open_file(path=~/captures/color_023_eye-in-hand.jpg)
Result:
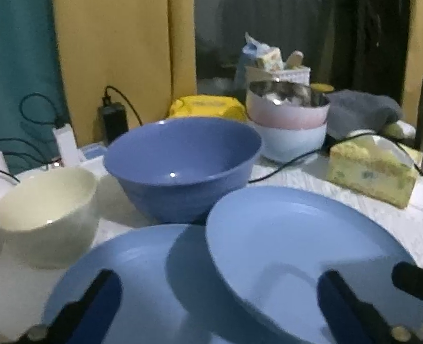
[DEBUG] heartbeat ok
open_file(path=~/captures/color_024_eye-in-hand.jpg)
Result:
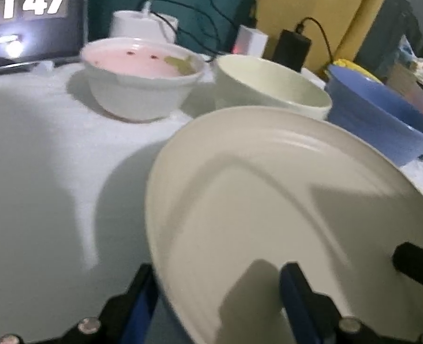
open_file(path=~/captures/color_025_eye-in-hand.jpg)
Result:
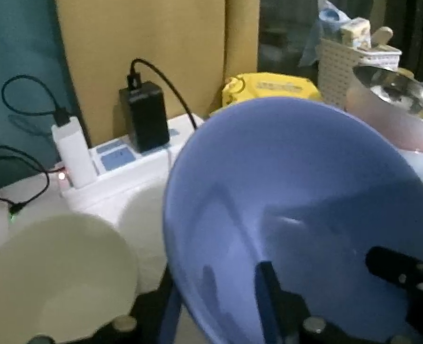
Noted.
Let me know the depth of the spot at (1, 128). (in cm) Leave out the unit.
26.7
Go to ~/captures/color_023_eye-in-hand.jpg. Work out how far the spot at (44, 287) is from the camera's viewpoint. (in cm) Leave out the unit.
22.8
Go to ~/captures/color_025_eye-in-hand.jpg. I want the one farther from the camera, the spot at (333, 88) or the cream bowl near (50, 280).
spot at (333, 88)
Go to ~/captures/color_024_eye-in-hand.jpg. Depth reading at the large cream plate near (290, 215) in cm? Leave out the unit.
16.3
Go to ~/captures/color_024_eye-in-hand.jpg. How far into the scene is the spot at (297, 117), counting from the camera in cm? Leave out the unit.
20.0
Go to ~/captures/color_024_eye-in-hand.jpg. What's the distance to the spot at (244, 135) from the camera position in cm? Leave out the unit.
18.7
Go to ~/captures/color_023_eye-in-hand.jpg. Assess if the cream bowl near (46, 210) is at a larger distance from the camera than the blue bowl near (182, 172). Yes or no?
no
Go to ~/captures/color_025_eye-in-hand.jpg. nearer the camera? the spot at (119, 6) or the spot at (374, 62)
spot at (119, 6)
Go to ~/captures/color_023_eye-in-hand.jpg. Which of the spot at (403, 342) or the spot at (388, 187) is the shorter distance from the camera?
spot at (403, 342)
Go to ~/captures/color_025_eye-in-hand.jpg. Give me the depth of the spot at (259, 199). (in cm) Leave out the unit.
19.8
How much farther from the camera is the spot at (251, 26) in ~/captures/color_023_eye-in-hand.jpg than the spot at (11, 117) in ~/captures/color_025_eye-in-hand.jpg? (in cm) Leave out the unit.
64.3
